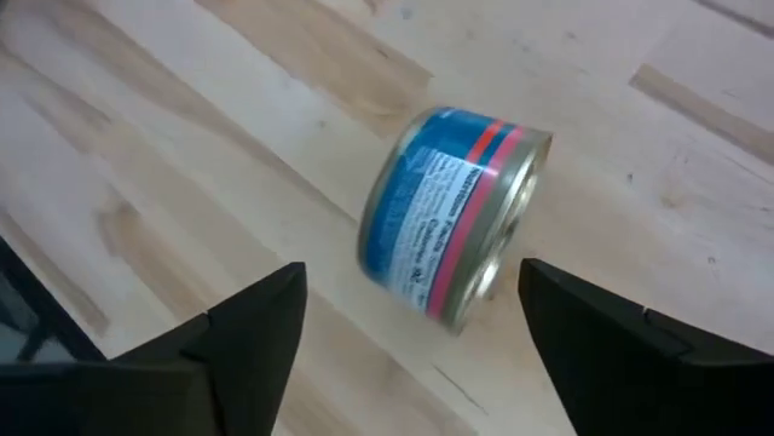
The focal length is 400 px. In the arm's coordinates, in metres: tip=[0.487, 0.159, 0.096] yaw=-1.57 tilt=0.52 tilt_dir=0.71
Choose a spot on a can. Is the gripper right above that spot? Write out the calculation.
Can: at (452, 189)
Spot straight below the gripper: (435, 275)
Offset right in the image ≈ 0.006 m
Offset up in the image ≈ 0.026 m
Image right, in the arm's axes = (cos(yaw), sin(yaw)) = (cos(-1.57), sin(-1.57)) = (0.001, -1.000)
Image up, in the arm's axes = (-sin(yaw), cos(yaw)) = (1.000, 0.001)
Move = offset right × image right + offset up × image up = 0.006 × (0.001, -1.000) + 0.026 × (1.000, 0.001) = (0.026, -0.006) m
New position = tip + move = (0.487, 0.159) + (0.026, -0.006) = (0.513, 0.153) m
Distance to move = √(0.026² + (-0.006)²) = 0.027 m
Lined up (within 0.02 m)? 0.027 ≥ 0.02, so no
